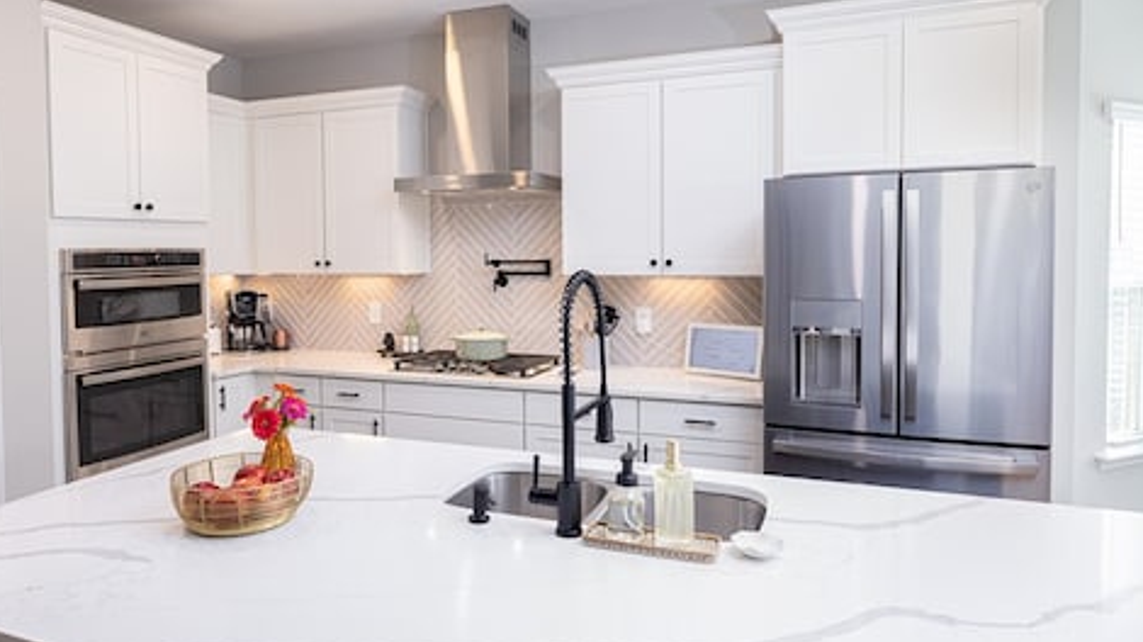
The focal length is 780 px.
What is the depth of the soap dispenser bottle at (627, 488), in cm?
150.5
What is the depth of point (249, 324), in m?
4.61
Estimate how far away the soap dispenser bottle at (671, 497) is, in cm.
144.3
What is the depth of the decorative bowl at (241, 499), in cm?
148.8
